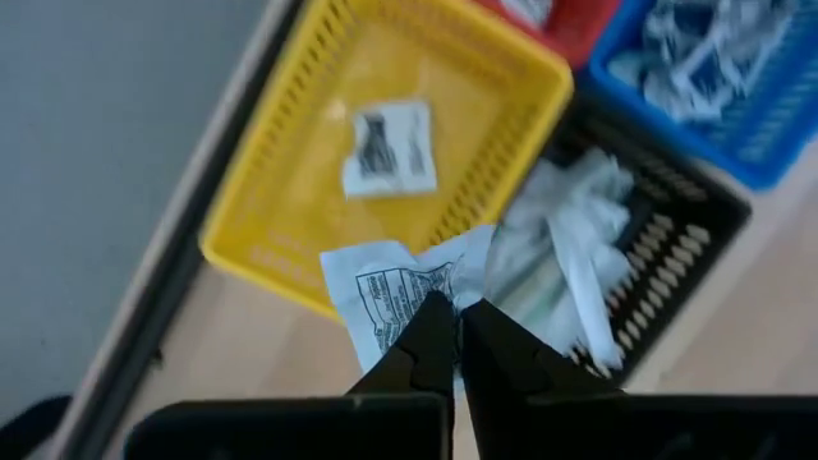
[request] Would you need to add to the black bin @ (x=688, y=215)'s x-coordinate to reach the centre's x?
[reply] no
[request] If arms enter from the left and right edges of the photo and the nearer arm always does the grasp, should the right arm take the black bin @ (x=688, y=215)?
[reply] yes
